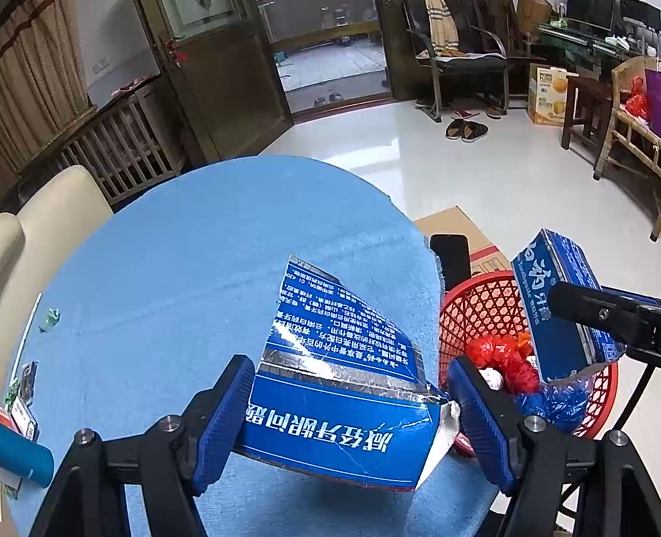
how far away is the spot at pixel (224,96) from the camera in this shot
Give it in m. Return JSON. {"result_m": 1.8}
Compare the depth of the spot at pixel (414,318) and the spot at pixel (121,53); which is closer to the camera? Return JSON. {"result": "spot at pixel (414,318)"}
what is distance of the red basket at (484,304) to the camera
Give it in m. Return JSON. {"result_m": 0.4}
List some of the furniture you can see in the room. round table, chairs, stool, desk
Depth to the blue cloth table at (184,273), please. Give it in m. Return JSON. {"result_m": 0.4}
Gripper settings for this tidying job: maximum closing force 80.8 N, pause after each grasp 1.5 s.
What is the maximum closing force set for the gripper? 80.8 N
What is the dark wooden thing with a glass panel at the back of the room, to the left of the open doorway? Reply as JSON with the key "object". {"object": "door"}
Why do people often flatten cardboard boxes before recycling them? To save space
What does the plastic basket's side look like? It is covered in a grid of small open holes.
